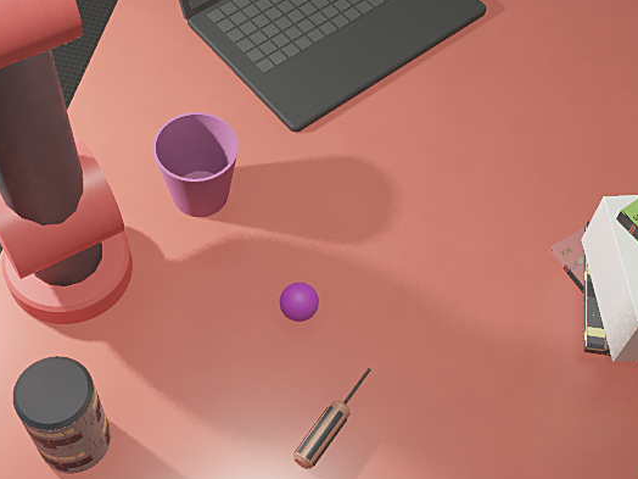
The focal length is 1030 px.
Q1. Estimate depth: the can at (62, 413).
A1. ~34 in.

Q2. From this vantage point, how far off is the laptop at (315, 14)?
A2. ~49 in.

Q3. How much more remote from the camera is pixel (319, 89) than pixel (52, 304)?
A3. ~7 in.

Q4. Estimate the distance between the camera and pixel (236, 228).
A4. ~43 in.

Q5. Pixel (391, 48): less than 30 in from camera? Reply YES or NO.
A5. NO.

